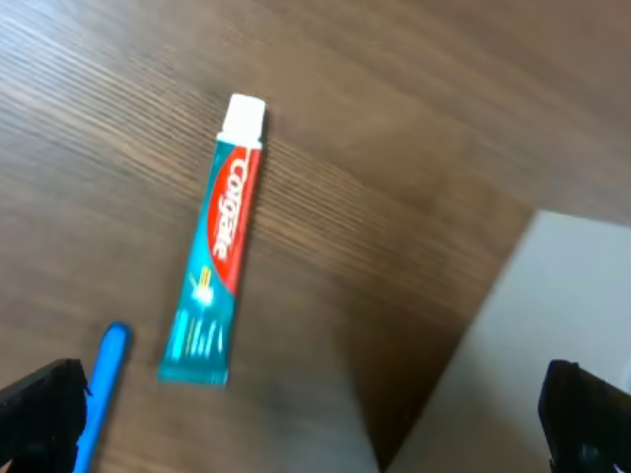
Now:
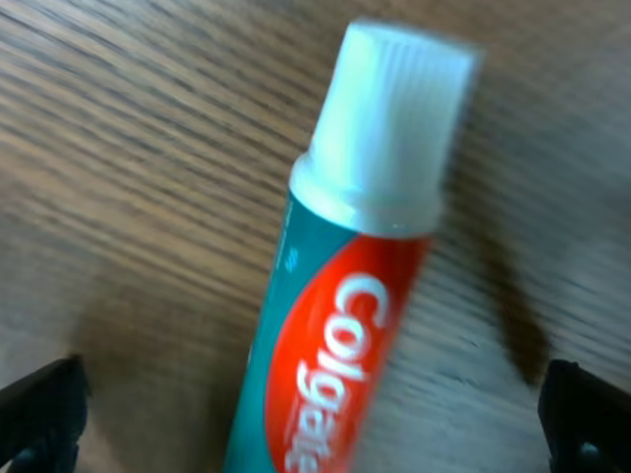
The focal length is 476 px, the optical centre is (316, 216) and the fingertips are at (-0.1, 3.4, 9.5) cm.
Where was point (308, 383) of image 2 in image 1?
[223, 205]
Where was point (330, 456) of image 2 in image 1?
[231, 243]
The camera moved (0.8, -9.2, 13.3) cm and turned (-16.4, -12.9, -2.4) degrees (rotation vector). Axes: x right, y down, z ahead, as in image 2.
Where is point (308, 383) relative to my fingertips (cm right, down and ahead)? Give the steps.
In image 1: (223, 205)
Lens distortion: small
Without the rotation = (223, 205) rotated by (16.4, 12.9, 2.4) degrees = (334, 63)
Parallax in y = 63 - 383 = -320 px
Pixels from centre = 63 - 216 = -153 px
Depth = (focal length · move down - pixels from centre · move ahead) / parallax = (476 · (-9.2) - (-153) · 13.3) / (-320) = (-4379.2 - (-2034.9)) / (-320) = -2344.3 / (-320) = 7.3 cm
Right of the camera = (x - centre x) · depth / focal length = (308 - 316) · 7.3 / 476 = -0.1 cm
Down from the camera = (y - centre y) · depth / focal length = (383 - 216) · 7.3 / 476 = 2.6 cm
Offset = (right, down, depth) - fingertips = (-0.1, 2.6, 7.3) - (-0.1, 3.4, 9.5) = (0.0, -0.8, -2.2) cm
Is that point where the fingertips would close? maybe
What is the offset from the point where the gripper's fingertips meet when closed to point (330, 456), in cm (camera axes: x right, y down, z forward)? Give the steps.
In image 1: (231, 243)
Lens distortion: small
Without the rotation = (231, 243) rotated by (16.4, 12.9, 2.4) degrees = (341, 103)
Parallax in y = 103 - 456 = -353 px
Pixels from centre = 103 - 216 = -113 px
Depth = (focal length · move down - pixels from centre · move ahead) / parallax = (476 · (-9.2) - (-113) · 13.3) / (-353) = (-4379.2 - (-1502.9)) / (-353) = -2876.3 / (-353) = 8.1 cm
Right of the camera = (x - centre x) · depth / focal length = (330 - 316) · 8.1 / 476 = 0.2 cm
Down from the camera = (y - centre y) · depth / focal length = (456 - 216) · 8.1 / 476 = 4.1 cm
Offset = (right, down, depth) - fingertips = (0.2, 4.1, 8.1) - (-0.1, 3.4, 9.5) = (0.3, 0.7, -1.4) cm
Is that point where the fingertips would close? yes
